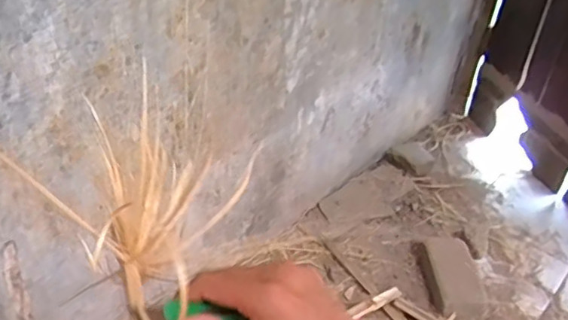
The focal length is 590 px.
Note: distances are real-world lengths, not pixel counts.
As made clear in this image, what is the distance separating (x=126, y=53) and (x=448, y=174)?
110.7 cm

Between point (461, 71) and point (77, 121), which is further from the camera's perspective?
point (461, 71)

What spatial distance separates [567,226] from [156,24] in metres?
1.159

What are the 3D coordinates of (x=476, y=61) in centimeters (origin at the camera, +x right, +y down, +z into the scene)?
(63.7, -32.6, 194.2)

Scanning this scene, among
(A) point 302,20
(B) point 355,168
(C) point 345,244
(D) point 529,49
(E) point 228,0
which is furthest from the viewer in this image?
(D) point 529,49

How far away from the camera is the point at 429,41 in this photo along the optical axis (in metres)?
1.643

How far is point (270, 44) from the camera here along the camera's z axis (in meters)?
1.100

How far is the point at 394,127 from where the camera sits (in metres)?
1.695

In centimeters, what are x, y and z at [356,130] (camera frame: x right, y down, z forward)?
(18.9, -7.6, 152.7)

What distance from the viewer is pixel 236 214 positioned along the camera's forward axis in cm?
124.7

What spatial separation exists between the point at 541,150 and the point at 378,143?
1.449 feet

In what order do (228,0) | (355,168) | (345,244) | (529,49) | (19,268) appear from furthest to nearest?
(529,49)
(355,168)
(345,244)
(228,0)
(19,268)

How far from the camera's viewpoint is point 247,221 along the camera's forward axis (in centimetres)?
129.4

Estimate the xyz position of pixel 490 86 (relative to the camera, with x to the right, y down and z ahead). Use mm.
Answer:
(636, -225, 1806)

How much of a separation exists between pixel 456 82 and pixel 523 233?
0.678 metres

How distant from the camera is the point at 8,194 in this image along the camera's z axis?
0.792 meters

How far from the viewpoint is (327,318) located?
0.392m

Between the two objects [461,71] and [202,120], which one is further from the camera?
[461,71]

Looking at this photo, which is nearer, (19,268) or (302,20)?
(19,268)

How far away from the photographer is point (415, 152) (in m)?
1.700

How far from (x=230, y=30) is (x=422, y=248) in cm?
70.2

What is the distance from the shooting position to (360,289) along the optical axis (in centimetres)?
128.8

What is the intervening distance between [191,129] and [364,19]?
20.40 inches
